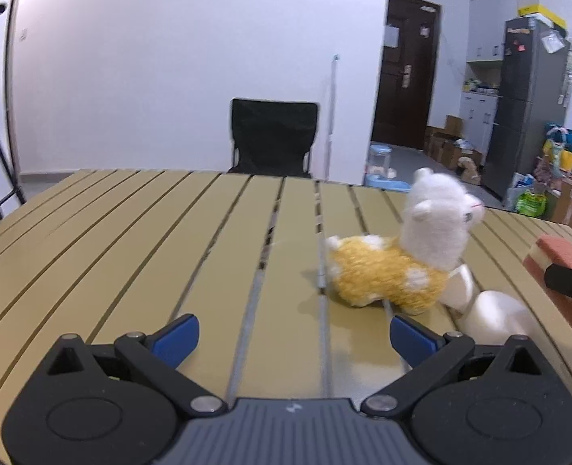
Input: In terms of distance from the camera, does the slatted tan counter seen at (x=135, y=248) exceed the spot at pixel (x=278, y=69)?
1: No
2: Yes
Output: 1
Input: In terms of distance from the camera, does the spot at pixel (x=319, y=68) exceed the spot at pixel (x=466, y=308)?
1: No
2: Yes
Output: 2
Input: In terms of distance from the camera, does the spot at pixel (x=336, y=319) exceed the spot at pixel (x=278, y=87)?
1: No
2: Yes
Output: 1
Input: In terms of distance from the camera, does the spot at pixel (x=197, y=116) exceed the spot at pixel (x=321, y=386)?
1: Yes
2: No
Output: 1
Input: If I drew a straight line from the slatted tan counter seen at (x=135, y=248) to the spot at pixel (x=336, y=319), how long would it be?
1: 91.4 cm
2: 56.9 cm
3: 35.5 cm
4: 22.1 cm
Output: 4
